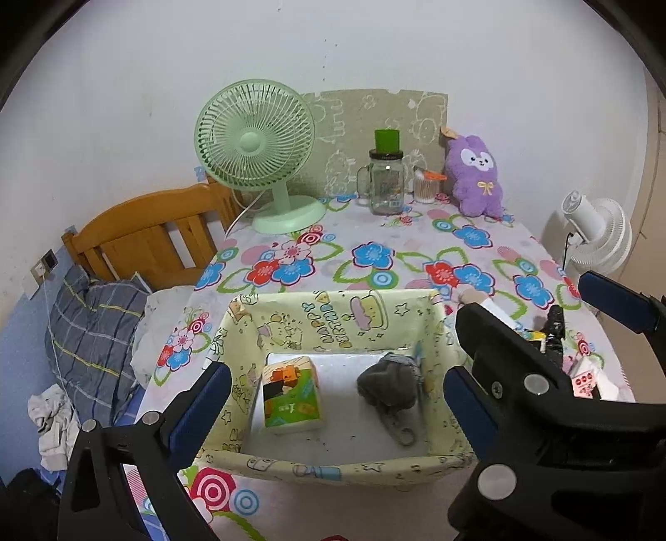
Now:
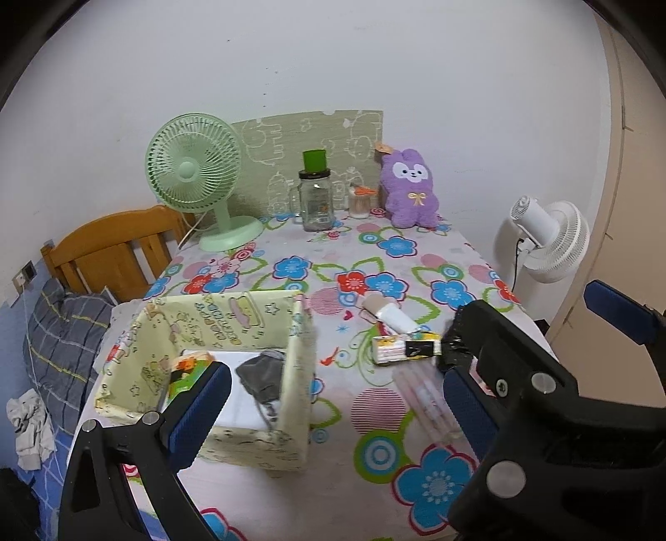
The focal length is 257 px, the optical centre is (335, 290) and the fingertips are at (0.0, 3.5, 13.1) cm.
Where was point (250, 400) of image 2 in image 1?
[375, 415]
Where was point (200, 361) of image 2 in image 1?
[303, 370]
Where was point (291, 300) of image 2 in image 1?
[426, 301]
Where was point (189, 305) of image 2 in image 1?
[293, 305]
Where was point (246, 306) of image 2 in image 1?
[372, 306]
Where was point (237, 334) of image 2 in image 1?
[350, 336]
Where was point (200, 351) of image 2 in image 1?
[298, 356]
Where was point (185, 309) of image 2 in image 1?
[285, 310]
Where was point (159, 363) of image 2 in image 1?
[247, 375]
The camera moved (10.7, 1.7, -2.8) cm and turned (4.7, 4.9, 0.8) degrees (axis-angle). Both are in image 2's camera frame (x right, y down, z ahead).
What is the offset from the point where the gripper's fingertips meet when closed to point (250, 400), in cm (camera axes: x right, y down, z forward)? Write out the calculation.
Match in image 1: (375, 415)
Lens distortion: too large to triangulate
Depth by eye ~ 25.1 cm
Right of the camera ~ -9.3 cm
Down from the camera ~ 12.0 cm
From the fingertips = (right, down, depth) - fingertips = (-9.3, 12.0, 25.1) - (0.0, 3.5, 13.1) = (-9.3, 8.5, 12.0) cm
Between the fingers? no
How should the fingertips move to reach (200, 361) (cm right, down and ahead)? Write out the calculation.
Match in image 1: (303, 370)
Lens distortion: too large to triangulate
Depth by eye ~ 26.0 cm
Right of the camera ~ -15.8 cm
Down from the camera ~ 8.2 cm
From the fingertips = (right, down, depth) - fingertips = (-15.8, 8.2, 26.0) - (0.0, 3.5, 13.1) = (-15.8, 4.7, 12.9) cm
Between the fingers? no
